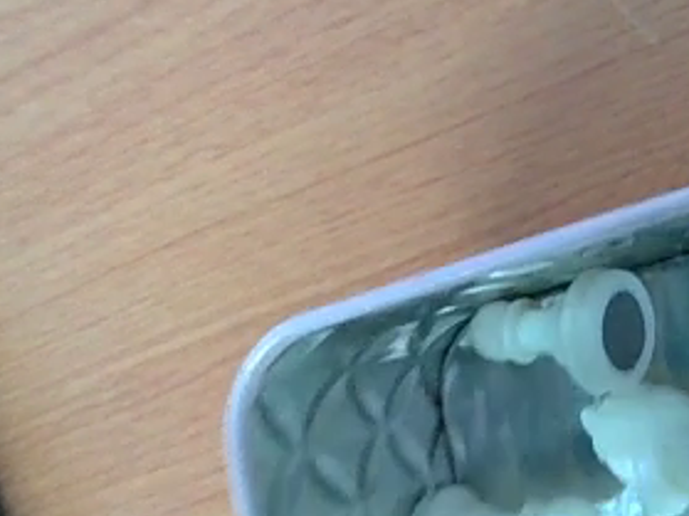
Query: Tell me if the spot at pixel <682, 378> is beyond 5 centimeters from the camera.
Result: yes
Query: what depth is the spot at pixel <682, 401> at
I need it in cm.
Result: I'd estimate 11.3 centimeters.
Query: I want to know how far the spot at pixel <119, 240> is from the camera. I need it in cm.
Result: About 18.7 centimeters.
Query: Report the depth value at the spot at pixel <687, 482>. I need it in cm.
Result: About 11.1 centimeters from the camera.
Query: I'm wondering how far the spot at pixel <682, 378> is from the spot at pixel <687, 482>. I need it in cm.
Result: Around 1.5 centimeters, point to point.
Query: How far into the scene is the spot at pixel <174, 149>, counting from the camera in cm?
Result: It's roughly 17.9 centimeters from the lens.
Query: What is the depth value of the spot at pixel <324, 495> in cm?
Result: It's 11.2 centimeters away.
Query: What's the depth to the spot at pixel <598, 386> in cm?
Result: The spot at pixel <598, 386> sits about 11.5 centimeters away.
